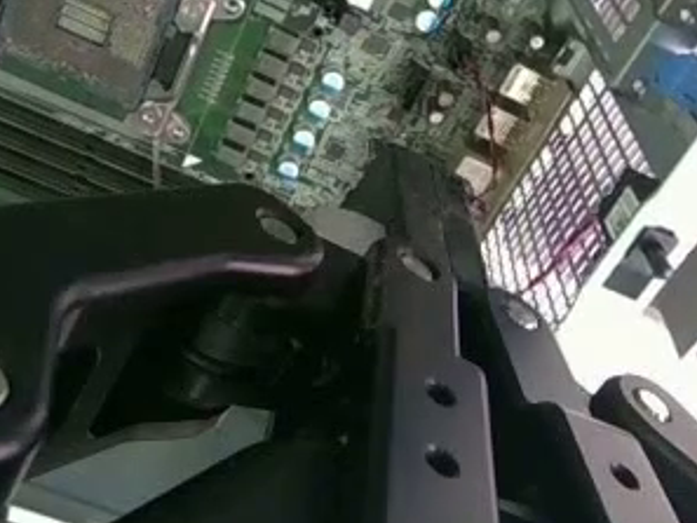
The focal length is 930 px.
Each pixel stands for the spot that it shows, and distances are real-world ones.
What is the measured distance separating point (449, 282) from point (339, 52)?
9.41 inches

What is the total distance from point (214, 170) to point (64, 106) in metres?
0.063

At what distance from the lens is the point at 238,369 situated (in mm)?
109

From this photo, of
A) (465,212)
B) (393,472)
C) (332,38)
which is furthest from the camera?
(332,38)

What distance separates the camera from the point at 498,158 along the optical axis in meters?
0.343

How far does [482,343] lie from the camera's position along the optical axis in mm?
121

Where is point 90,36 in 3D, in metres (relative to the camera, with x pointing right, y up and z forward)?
(-0.096, 0.084, 0.344)

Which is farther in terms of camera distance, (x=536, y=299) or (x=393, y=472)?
(x=536, y=299)

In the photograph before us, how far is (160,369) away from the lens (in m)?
0.104

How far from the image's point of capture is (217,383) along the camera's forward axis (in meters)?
0.108

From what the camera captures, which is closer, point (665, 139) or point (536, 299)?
point (665, 139)

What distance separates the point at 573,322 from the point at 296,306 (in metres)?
0.129

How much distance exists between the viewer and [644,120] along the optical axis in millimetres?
257

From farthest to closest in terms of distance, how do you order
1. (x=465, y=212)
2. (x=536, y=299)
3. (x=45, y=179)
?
1. (x=45, y=179)
2. (x=536, y=299)
3. (x=465, y=212)

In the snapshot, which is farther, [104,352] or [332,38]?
[332,38]

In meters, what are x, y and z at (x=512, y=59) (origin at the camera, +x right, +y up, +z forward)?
(0.060, 0.074, 0.338)

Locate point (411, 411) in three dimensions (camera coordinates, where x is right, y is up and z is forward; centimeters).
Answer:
(0.6, -1.4, 8.8)

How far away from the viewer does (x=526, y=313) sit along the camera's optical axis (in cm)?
12.8

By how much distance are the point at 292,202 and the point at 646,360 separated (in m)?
0.188

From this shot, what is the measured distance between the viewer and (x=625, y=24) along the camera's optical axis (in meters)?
0.243

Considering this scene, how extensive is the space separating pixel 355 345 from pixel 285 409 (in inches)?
0.55

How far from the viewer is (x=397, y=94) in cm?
35.4

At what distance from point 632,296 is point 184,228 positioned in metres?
0.146
